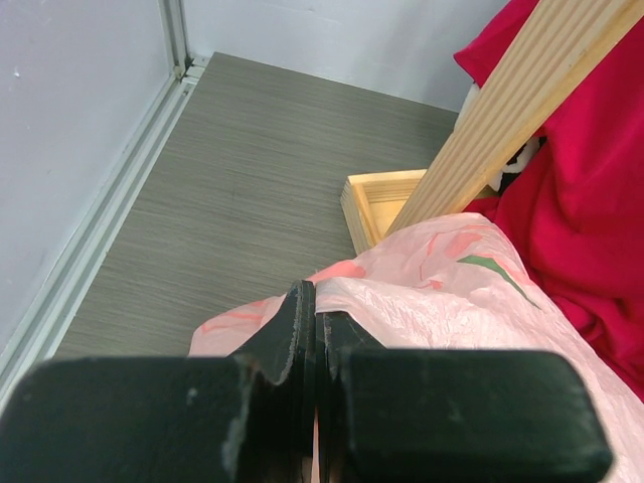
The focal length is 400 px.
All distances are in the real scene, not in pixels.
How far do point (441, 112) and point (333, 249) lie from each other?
1.134ft

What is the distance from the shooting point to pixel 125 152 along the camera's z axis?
1.888ft

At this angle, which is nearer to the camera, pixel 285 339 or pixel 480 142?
pixel 285 339

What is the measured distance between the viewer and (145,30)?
552 millimetres

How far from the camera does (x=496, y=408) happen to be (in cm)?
3.1

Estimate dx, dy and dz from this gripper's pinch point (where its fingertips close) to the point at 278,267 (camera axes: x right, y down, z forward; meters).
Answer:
(-0.050, 0.010, 0.325)

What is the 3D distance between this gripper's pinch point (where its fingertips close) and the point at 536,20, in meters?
0.197

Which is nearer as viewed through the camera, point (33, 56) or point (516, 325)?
point (516, 325)

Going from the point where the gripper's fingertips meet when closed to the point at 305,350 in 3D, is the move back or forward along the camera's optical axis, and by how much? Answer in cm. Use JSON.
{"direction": "back", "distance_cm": 6.4}

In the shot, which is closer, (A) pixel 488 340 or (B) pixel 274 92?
(A) pixel 488 340

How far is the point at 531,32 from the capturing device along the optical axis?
0.721ft

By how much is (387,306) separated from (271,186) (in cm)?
39.1

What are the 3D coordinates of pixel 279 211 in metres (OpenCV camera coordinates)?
(-0.057, -0.042, 0.514)

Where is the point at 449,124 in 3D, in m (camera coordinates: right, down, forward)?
(0.212, -0.201, 0.661)

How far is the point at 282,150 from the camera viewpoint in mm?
569

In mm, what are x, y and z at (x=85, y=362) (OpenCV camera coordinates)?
(-21, 10, 34)

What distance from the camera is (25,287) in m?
0.435

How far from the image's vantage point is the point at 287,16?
590 millimetres

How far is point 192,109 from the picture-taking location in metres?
0.581

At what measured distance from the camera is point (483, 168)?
27.4 cm

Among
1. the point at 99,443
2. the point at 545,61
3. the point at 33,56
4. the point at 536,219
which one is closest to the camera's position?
the point at 99,443

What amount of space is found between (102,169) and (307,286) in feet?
1.646

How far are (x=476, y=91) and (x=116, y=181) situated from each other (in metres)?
0.477

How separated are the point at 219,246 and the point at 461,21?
458 millimetres

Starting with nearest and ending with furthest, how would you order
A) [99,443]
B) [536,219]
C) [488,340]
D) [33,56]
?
[99,443] → [488,340] → [33,56] → [536,219]

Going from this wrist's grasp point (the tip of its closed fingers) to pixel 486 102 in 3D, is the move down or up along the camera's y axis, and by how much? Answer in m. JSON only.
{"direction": "up", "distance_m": 0.112}

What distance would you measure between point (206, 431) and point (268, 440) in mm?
21
